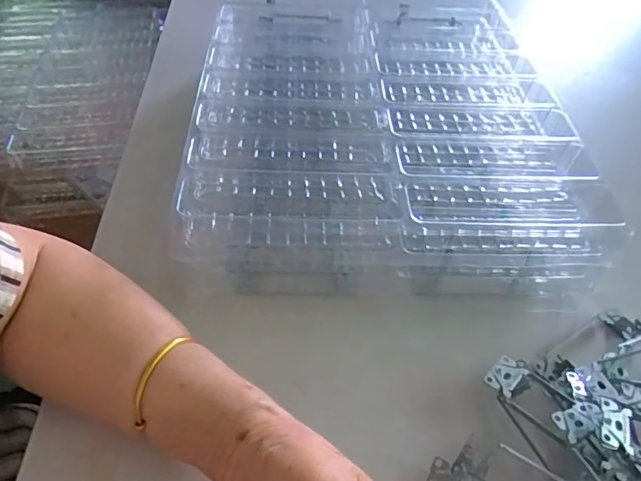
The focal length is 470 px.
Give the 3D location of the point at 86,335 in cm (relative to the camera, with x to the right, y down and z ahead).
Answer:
(-14.9, 6.1, 29.7)

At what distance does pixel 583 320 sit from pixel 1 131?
79.0 cm

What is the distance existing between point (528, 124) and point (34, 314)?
452 mm

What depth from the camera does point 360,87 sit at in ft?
1.69

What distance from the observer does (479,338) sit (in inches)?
15.15

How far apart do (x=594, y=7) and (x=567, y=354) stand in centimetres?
77.0

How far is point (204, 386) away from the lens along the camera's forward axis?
27.5cm

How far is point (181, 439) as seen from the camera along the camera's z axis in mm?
274

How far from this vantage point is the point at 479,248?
0.37 m

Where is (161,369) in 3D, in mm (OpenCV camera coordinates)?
(-96, 79, 282)

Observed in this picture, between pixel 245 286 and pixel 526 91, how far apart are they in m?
0.34

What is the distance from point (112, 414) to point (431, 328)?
0.811ft

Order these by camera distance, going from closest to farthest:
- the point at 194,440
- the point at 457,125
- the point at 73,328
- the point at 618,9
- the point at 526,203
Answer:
1. the point at 194,440
2. the point at 73,328
3. the point at 526,203
4. the point at 457,125
5. the point at 618,9

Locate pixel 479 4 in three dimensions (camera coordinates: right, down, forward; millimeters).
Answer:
(186, -273, 580)

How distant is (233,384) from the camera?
10.95 inches

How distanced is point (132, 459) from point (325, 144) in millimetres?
300

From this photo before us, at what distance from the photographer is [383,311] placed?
1.296ft

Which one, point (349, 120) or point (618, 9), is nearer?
point (349, 120)

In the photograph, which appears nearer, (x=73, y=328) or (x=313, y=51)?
(x=73, y=328)

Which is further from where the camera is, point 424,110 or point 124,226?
point 424,110

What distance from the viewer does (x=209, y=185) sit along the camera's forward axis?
39.7cm

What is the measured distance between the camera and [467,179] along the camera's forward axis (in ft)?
1.34

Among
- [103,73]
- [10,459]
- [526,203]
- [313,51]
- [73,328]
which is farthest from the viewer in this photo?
[103,73]
